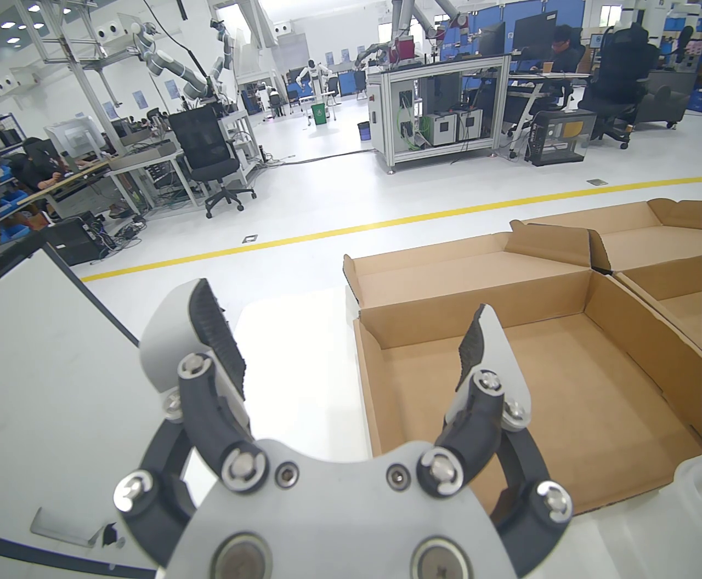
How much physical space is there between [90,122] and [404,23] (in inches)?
157.09

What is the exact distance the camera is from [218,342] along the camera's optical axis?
0.315ft

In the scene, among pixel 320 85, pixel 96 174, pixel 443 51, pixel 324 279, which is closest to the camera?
pixel 324 279

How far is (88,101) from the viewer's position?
303.5cm

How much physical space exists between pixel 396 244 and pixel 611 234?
1409 mm

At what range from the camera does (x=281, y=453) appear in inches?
2.38

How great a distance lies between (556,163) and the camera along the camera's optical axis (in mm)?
2439

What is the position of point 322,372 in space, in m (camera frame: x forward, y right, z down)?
(0.369, -0.026, 0.113)

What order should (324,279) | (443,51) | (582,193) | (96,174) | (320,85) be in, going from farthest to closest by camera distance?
(320,85) > (96,174) > (443,51) > (582,193) > (324,279)

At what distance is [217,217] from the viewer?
9.602 feet

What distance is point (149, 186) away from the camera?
143.92 inches

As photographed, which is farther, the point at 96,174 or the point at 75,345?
the point at 96,174

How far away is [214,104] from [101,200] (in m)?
1.931

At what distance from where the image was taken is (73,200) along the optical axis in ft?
9.405

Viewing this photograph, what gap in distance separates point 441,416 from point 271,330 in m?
0.288

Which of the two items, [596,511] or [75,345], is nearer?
[596,511]

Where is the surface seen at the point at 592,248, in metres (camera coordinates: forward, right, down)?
(0.330, 0.334, -0.059)

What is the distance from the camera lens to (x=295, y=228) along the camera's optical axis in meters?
2.350

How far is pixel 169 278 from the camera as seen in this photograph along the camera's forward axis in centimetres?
210.1

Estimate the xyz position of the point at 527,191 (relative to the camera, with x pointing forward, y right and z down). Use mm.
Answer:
(2120, 1551, -845)

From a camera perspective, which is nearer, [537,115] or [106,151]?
[537,115]

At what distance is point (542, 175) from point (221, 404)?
3099 millimetres

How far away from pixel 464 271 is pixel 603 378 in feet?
0.696
